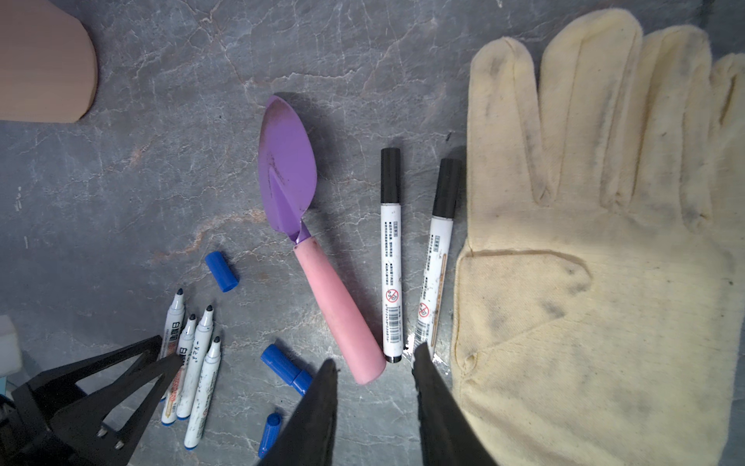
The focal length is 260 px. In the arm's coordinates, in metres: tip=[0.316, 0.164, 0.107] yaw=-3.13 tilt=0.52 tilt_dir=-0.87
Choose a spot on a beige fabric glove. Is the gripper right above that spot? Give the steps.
Beige fabric glove: pixel (601, 285)
Going straight down, the gripper lands at: (417, 296)
Error right in the image ≈ 0.100 m
Error up in the image ≈ 0.017 m
Image right, in the arm's axes = (cos(yaw), sin(yaw)) = (cos(-3.13), sin(-3.13)) = (-1.000, -0.012)
Image up, in the arm's axes = (-sin(yaw), cos(yaw)) = (0.012, -1.000)
Move = error right × image right + error up × image up = 0.100 × (-1.000, -0.012) + 0.017 × (0.012, -1.000) = (-0.100, -0.018) m
Target = tip + move = (0.316, 0.164) + (-0.100, -0.018) = (0.216, 0.146) m
Distance to move = √((-0.100)² + (-0.018)²) = 0.102 m
Lined up (within 0.02 m)? 0.102 ≥ 0.02, so no
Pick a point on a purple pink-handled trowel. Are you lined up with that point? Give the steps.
Purple pink-handled trowel: pixel (285, 152)
Going straight down, the gripper lands at: (417, 296)
Error right in the image ≈ -0.088 m
Error up in the image ≈ 0.090 m
Image right, in the arm's axes = (cos(yaw), sin(yaw)) = (cos(-3.13), sin(-3.13)) = (-1.000, -0.012)
Image up, in the arm's axes = (-sin(yaw), cos(yaw)) = (0.012, -1.000)
Move = error right × image right + error up × image up = -0.088 × (-1.000, -0.012) + 0.090 × (0.012, -1.000) = (0.089, -0.089) m
Target = tip + move = (0.316, 0.164) + (0.089, -0.089) = (0.405, 0.075) m
Distance to move = √(0.089² + (-0.089)²) = 0.126 m
Lined up (within 0.02 m)? 0.126 ≥ 0.02, so no
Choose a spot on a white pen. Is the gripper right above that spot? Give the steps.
White pen: pixel (203, 335)
Going straight down, the gripper lands at: (417, 296)
Error right in the image ≈ -0.199 m
Error up in the image ≈ -0.057 m
Image right, in the arm's axes = (cos(yaw), sin(yaw)) = (cos(-3.13), sin(-3.13)) = (-1.000, -0.012)
Image up, in the arm's axes = (-sin(yaw), cos(yaw)) = (0.012, -1.000)
Move = error right × image right + error up × image up = -0.199 × (-1.000, -0.012) + (-0.057) × (0.012, -1.000) = (0.198, 0.059) m
Target = tip + move = (0.316, 0.164) + (0.198, 0.059) = (0.514, 0.223) m
Distance to move = √(0.198² + 0.059²) = 0.207 m
Lined up (within 0.02 m)? 0.207 ≥ 0.02, so no
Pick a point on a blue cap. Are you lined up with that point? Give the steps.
Blue cap: pixel (226, 280)
Going straight down, the gripper lands at: (417, 296)
Error right in the image ≈ -0.168 m
Error up in the image ≈ -0.005 m (measured parallel to the ground, though from here the point appears above the landing spot)
Image right, in the arm's axes = (cos(yaw), sin(yaw)) = (cos(-3.13), sin(-3.13)) = (-1.000, -0.012)
Image up, in the arm's axes = (-sin(yaw), cos(yaw)) = (0.012, -1.000)
Move = error right × image right + error up × image up = -0.168 × (-1.000, -0.012) + (-0.005) × (0.012, -1.000) = (0.168, 0.007) m
Target = tip + move = (0.316, 0.164) + (0.168, 0.007) = (0.484, 0.171) m
Distance to move = √(0.168² + 0.007²) = 0.168 m
Lined up (within 0.02 m)? 0.168 ≥ 0.02, so no
